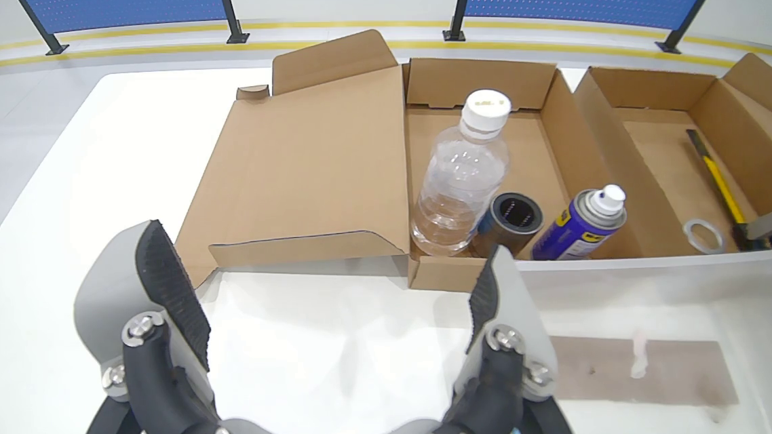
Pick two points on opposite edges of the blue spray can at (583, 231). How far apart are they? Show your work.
Physical size ≈ 4.7 cm
Endpoints: (564, 210), (599, 248)
Size in pixels = √((599 − 564)² + (248 − 210)²) = 52 px
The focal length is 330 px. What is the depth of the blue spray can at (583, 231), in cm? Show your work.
Distance = focal length × physical size / size in pixels = 330 × 4.7 / 52 = 29.8 cm
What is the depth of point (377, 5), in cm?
203.4
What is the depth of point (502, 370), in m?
0.078
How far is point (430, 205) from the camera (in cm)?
30.9
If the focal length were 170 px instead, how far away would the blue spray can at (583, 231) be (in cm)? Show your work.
Distance = focal length × physical size / size in pixels = 170 × 4.7 / 52 = 15.4 cm
